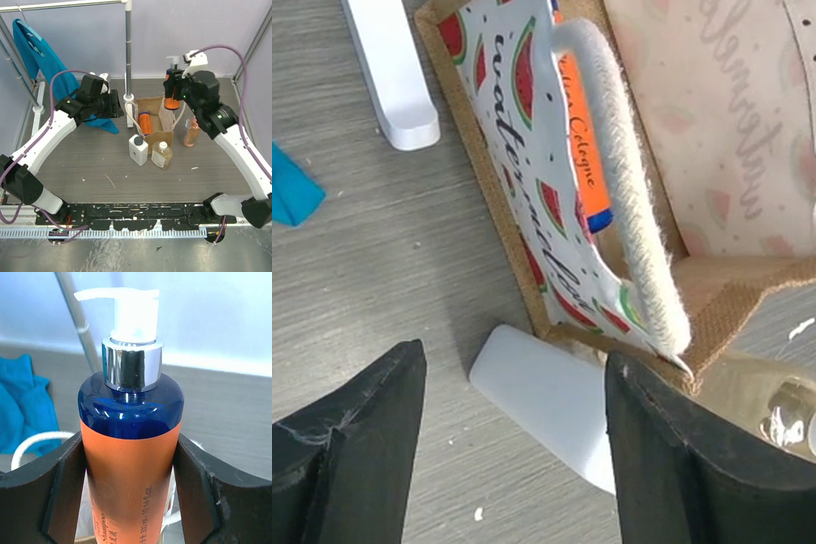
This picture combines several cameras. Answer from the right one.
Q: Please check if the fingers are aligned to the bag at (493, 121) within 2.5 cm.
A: no
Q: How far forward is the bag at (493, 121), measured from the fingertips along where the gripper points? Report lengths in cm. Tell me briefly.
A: Roughly 18.3 cm.
